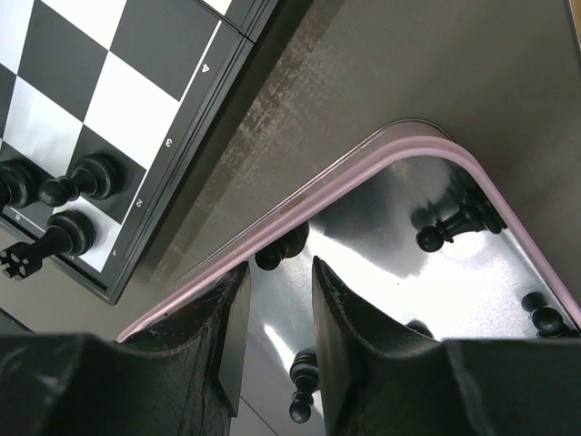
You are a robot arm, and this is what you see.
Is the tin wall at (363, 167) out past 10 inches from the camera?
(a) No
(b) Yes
(a) No
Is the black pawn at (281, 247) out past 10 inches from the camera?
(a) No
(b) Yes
(a) No
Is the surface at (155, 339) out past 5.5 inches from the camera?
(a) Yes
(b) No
(b) No
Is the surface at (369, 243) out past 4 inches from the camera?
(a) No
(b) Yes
(b) Yes
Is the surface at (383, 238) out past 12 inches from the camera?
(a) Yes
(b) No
(b) No
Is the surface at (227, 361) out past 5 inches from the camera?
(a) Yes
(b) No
(b) No
